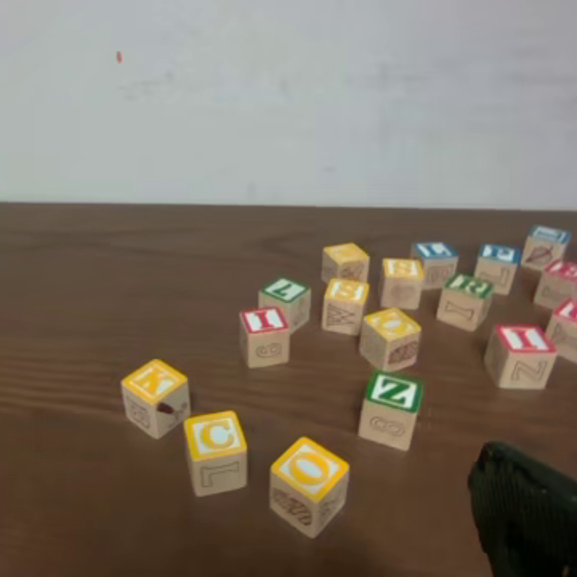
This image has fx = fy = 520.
The width of the block at (311, 470) is 1.6 in.
From the viewpoint of this photo, the block at (311, 470) is 10.1 in away.
